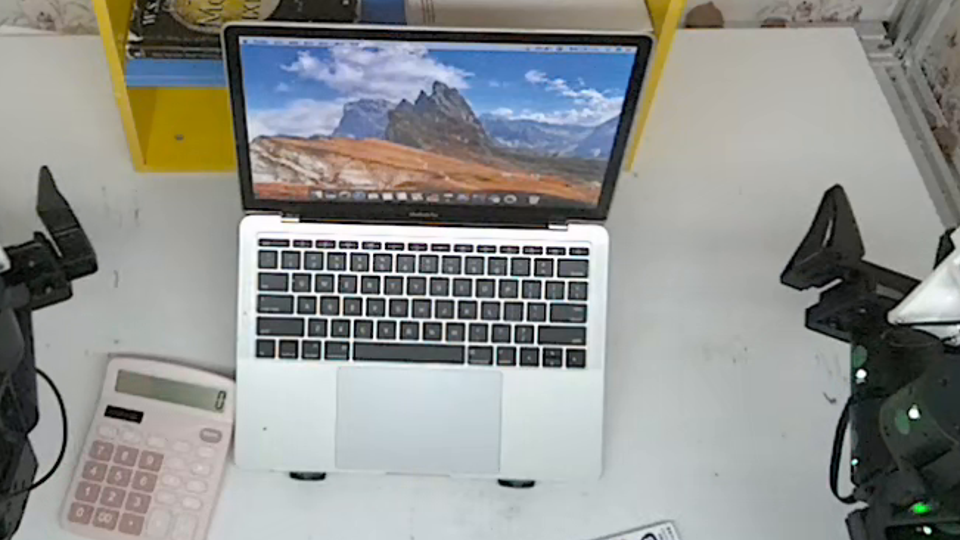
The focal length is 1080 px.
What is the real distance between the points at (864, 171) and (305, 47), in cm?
66.5
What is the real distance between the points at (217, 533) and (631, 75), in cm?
48.8
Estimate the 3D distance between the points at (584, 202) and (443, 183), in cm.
11.6
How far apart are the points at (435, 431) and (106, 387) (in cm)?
28.2
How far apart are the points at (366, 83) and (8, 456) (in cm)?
34.2
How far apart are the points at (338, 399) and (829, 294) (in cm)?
38.6
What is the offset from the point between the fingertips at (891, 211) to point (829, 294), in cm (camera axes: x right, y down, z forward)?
-6.5, 5.4, -4.5
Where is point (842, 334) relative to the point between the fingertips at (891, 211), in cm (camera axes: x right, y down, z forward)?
-5.0, 8.3, -3.3
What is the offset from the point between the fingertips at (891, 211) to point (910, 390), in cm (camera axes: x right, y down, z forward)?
-6.5, 9.4, -15.4
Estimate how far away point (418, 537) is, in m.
0.868
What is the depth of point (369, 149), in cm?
83.2
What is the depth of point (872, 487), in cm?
68.6
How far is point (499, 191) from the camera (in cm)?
86.5
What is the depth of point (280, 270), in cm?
88.8
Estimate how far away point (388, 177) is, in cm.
85.5
